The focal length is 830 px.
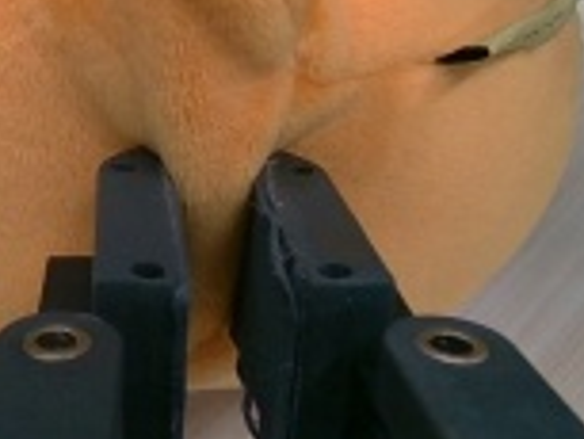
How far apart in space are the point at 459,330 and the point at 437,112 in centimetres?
4.7

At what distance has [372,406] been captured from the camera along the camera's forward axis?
0.260 ft

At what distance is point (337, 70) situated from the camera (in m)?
0.103

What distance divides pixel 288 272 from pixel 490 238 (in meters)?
0.059

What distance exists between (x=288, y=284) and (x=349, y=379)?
1.0 cm

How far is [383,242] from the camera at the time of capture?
0.396 ft

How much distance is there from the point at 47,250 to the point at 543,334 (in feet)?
0.447

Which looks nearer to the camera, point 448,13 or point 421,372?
point 421,372

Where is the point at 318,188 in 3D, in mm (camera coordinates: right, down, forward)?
(3, -3, 96)

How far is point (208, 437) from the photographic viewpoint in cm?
17.3

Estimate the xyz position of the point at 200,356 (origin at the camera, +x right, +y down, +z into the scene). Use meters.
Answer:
(-0.013, 0.018, 0.112)

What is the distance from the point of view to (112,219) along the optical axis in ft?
0.280

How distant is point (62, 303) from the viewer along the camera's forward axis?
0.272 feet

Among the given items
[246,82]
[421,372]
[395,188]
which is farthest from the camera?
[395,188]

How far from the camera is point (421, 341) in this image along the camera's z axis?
0.246 feet

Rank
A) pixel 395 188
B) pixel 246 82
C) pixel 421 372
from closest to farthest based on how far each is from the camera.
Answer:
1. pixel 421 372
2. pixel 246 82
3. pixel 395 188

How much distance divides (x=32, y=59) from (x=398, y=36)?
2.09 inches

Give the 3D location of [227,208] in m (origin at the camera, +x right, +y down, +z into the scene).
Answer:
(-0.008, -0.001, 0.099)

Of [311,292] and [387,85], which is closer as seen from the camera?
[311,292]

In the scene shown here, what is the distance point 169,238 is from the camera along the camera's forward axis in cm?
8.3

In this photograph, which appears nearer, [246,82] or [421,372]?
[421,372]

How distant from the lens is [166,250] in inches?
3.18

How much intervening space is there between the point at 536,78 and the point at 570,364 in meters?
0.088
